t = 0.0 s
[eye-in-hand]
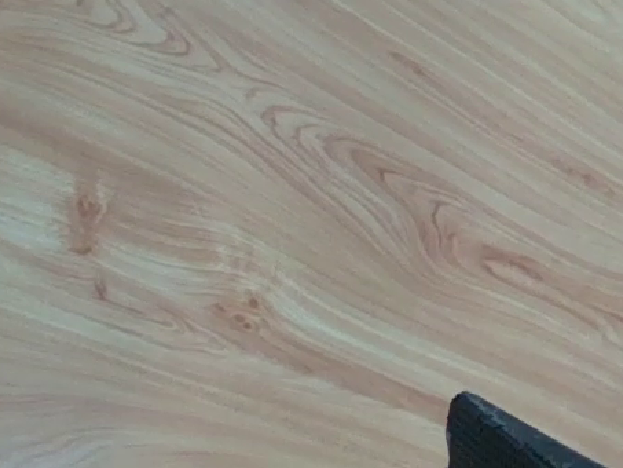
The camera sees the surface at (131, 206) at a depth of 0.396 metres.
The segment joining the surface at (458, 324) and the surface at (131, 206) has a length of 0.201 metres.
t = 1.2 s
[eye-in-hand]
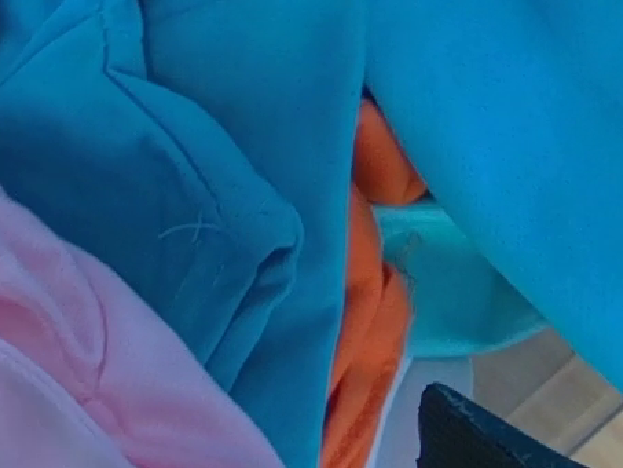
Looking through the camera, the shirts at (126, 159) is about 0.179 metres away.
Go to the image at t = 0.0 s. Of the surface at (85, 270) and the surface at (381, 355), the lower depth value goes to the surface at (85, 270).
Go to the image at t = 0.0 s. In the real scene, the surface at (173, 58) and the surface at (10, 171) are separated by 0.100 metres, point to point.
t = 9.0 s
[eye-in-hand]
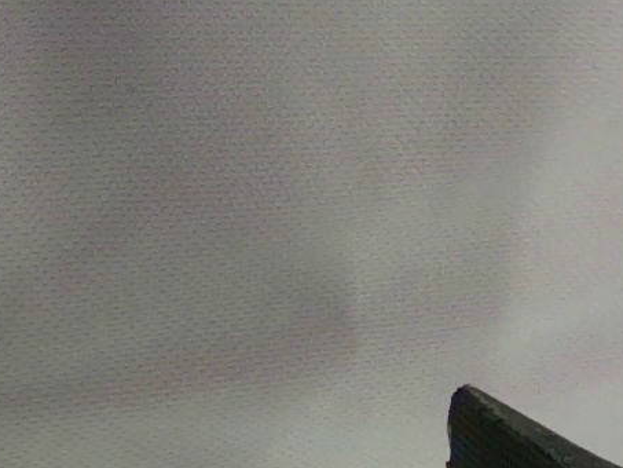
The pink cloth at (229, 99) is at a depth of 0.148 metres.
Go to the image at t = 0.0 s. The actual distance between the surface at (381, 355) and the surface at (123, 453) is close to 0.152 metres.
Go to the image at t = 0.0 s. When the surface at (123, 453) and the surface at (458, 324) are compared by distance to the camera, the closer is the surface at (123, 453).
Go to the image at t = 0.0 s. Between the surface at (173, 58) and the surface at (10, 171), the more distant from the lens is the surface at (173, 58).
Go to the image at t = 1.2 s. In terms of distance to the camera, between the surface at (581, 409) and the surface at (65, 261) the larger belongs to the surface at (581, 409).
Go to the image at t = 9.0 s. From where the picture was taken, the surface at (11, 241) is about 0.141 metres away.
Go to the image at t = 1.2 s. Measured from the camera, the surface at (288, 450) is 0.185 metres away.
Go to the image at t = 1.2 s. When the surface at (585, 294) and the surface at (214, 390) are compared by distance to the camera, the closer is the surface at (214, 390).
